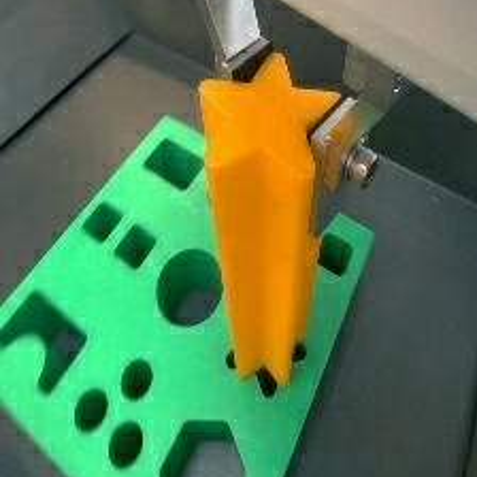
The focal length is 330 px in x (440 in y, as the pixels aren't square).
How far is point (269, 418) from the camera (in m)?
0.22
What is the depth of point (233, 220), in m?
0.12
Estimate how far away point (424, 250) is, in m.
0.33
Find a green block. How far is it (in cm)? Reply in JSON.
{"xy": [122, 414], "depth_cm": 21.9}
